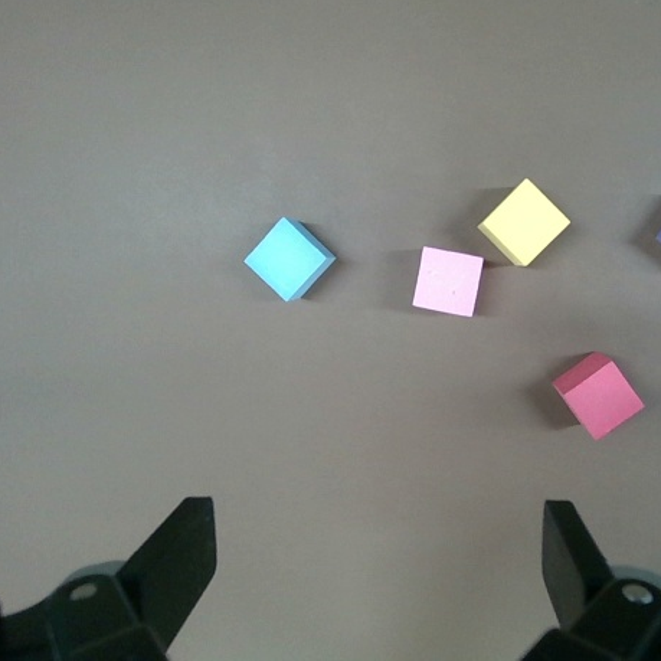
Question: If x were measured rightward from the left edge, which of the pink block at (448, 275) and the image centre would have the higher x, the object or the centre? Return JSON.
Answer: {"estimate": "the object"}

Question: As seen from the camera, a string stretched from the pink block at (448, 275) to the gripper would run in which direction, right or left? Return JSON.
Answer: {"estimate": "left"}

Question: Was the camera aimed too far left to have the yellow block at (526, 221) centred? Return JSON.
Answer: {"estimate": "yes"}

